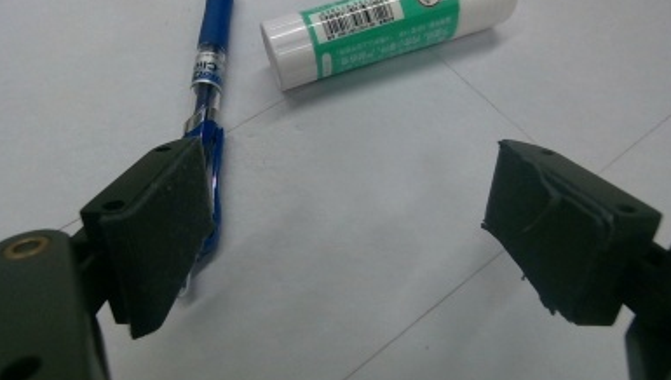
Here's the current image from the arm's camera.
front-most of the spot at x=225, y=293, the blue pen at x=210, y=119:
the spot at x=225, y=293
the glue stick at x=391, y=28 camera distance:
13.8 cm
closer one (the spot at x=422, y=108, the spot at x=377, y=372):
the spot at x=377, y=372
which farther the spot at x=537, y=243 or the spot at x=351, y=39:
the spot at x=351, y=39
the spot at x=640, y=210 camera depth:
6.7 cm
